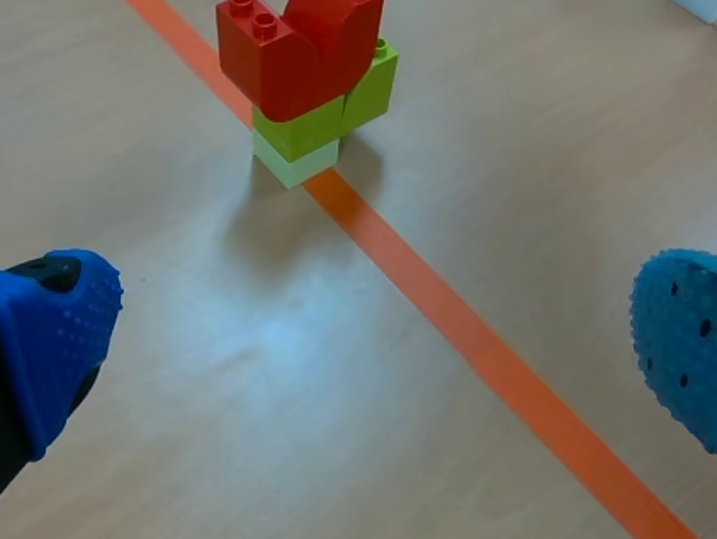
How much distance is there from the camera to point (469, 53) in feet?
1.264

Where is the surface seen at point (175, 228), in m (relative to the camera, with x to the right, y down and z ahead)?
(-0.085, -0.019, 0.305)

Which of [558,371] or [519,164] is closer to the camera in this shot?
[558,371]

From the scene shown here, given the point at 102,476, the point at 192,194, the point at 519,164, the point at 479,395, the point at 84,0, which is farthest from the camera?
the point at 84,0

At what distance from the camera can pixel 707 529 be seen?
0.853 feet

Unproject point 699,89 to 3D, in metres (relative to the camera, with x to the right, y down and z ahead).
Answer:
(0.195, -0.104, 0.388)

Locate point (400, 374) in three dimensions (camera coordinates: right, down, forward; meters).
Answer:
(0.017, 0.043, 0.280)

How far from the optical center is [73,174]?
1.031 ft

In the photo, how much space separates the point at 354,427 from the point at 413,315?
57 millimetres

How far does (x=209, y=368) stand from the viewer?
0.893 feet

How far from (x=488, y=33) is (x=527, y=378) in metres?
0.217

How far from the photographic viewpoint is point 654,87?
38.5 cm

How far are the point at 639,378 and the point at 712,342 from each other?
0.214 meters

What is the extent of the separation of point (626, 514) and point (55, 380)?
0.234 meters

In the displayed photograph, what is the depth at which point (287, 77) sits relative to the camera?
260mm

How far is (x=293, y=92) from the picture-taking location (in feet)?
0.879

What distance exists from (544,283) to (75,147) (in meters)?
0.235

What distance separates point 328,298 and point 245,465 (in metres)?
0.080

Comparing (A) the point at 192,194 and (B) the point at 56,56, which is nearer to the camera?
(A) the point at 192,194

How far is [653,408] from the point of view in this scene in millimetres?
283

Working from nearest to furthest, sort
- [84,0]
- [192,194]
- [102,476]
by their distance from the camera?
[102,476]
[192,194]
[84,0]

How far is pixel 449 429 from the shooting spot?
0.270 m

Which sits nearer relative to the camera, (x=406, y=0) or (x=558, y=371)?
(x=558, y=371)
